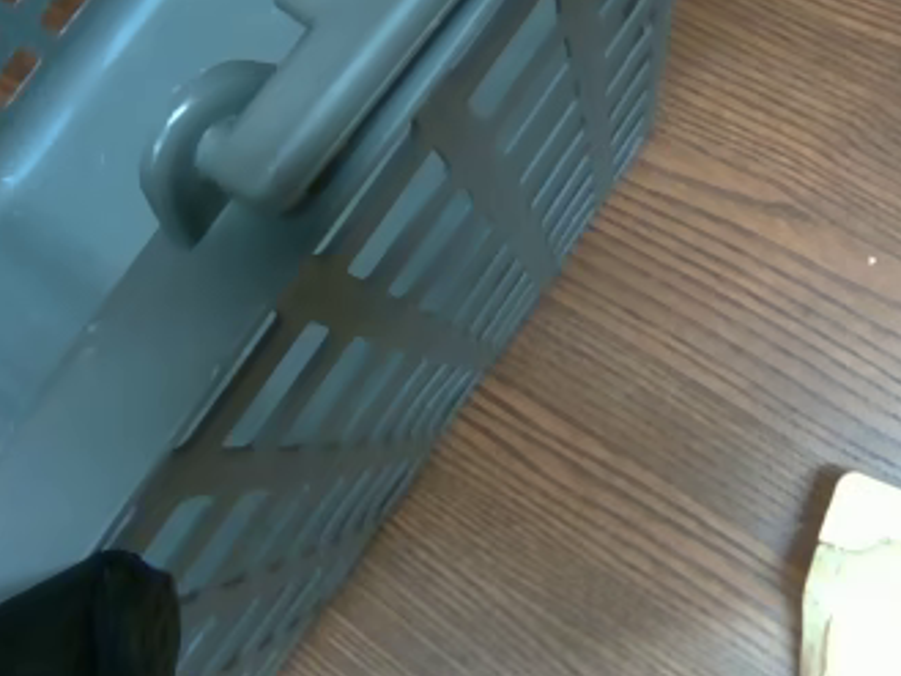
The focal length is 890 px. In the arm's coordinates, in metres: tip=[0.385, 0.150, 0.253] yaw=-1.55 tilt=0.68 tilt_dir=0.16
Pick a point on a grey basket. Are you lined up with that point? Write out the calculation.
Grey basket: pixel (234, 228)
Going straight down, the gripper lands at: (656, 519)
Error right in the image ~ -0.048 m
Error up in the image ~ 0.046 m
Image right, in the arm's axes = (cos(yaw), sin(yaw)) = (cos(-1.55), sin(-1.55)) = (0.021, -1.000)
Image up, in the arm's axes = (-sin(yaw), cos(yaw)) = (1.000, 0.021)
Move = error right * image right + error up * image up = -0.048 * (0.021, -1.000) + 0.046 * (1.000, 0.021) = (0.045, 0.049) m
Goal = tip + move = (0.385, 0.150) + (0.045, 0.049) = (0.430, 0.199) m
Length of the move = sqrt(0.045**2 + 0.049**2) = 0.067 m
Lined up (within 0.02 m)? 0.067 >= 0.02, so no
